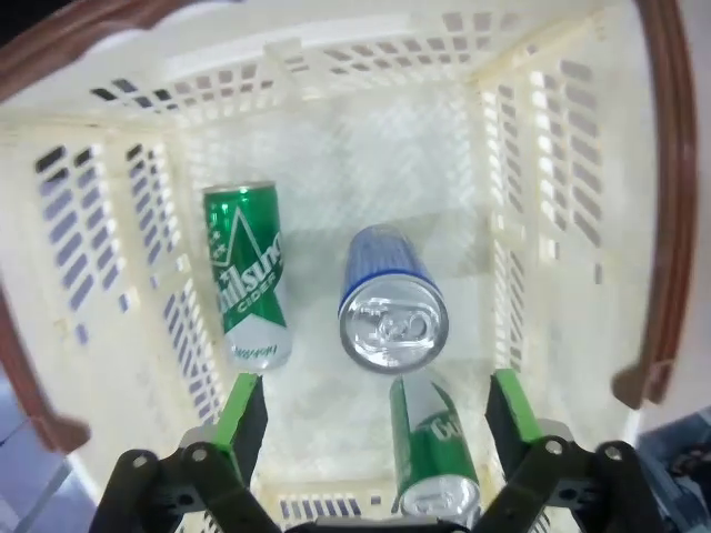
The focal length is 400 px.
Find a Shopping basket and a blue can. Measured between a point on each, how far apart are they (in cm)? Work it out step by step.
Shopping basket: at (111, 221), depth ~ 19.7 cm
Blue can: at (391, 297), depth ~ 18.0 cm
Offset in the image plane ~ 15.8 cm
Depth offset = 19.7 - 18.0 = 1.7 cm
Total distance = sqrt(offset in the image plane**2 + depth offset**2) = sqrt(15.8**2 + 1.7**2) = 15.9 cm
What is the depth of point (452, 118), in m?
0.272
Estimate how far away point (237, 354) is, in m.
0.280
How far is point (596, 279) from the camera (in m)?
0.148
